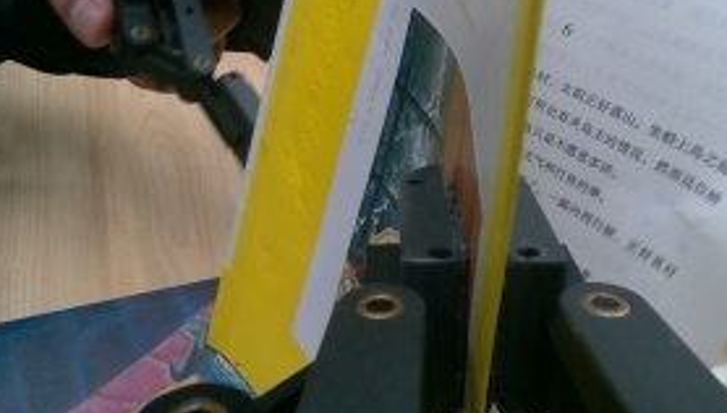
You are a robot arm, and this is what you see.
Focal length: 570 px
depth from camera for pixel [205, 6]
about 24.2cm

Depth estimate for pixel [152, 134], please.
about 41.7cm

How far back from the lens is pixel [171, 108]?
about 45.0cm

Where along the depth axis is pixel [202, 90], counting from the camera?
about 21.2cm

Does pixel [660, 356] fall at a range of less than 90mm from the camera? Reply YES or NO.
YES

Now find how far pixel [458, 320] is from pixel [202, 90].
about 16.3cm

